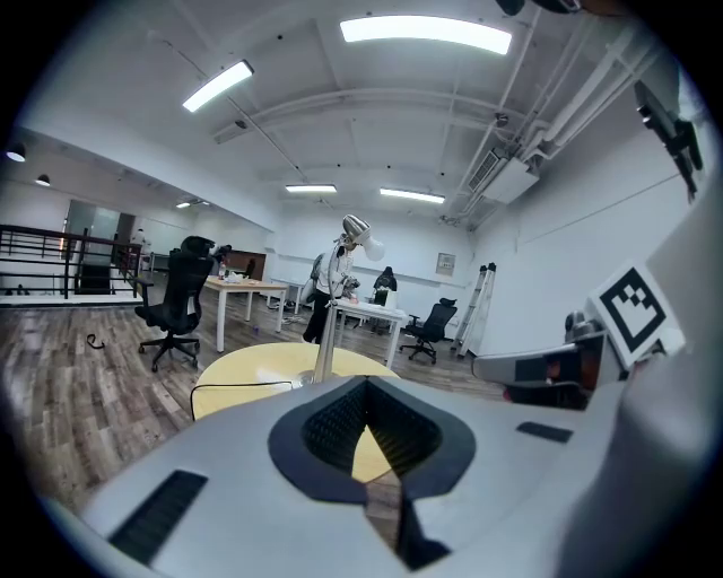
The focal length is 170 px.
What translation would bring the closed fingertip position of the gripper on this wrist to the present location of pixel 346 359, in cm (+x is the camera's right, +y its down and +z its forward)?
(-7.8, 23.1, 55.1)

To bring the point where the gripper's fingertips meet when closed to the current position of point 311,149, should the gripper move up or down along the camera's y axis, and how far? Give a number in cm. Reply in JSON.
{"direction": "up", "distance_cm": 287.8}

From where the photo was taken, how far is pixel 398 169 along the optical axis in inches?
118.60

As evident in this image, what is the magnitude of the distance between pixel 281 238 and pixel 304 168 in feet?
7.693

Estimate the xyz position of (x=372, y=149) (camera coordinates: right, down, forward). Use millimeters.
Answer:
(158, -2587, 2622)

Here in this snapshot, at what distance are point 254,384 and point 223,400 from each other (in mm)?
94

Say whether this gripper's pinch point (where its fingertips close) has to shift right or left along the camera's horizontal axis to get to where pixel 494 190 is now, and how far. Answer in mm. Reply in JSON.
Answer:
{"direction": "right", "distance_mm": 2044}

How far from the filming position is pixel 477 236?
3840mm

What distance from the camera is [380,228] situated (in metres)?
4.489

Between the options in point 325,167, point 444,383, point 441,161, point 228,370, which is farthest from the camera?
point 325,167

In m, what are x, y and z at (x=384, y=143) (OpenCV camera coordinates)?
(0.366, -2.551, 2.434)

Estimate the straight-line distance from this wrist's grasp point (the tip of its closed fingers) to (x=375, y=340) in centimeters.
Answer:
328.3

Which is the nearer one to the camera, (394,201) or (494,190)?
(494,190)

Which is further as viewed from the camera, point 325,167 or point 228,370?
point 325,167

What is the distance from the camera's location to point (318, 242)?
188.09 inches

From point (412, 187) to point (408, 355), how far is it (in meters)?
3.484

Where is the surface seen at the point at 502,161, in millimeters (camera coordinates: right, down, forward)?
(1815, -1680, 1548)

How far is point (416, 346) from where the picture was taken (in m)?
2.804

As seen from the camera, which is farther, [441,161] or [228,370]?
[441,161]

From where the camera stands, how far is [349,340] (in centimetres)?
298.2

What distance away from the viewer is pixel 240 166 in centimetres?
302.9

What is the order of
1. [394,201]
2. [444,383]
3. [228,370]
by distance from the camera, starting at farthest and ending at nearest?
[394,201], [444,383], [228,370]

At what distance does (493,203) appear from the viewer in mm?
2867

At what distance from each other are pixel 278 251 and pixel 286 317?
263.1cm

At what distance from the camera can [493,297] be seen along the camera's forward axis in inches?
111.27

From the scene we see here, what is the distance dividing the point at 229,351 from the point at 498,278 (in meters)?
4.322

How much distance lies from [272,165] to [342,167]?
1754mm
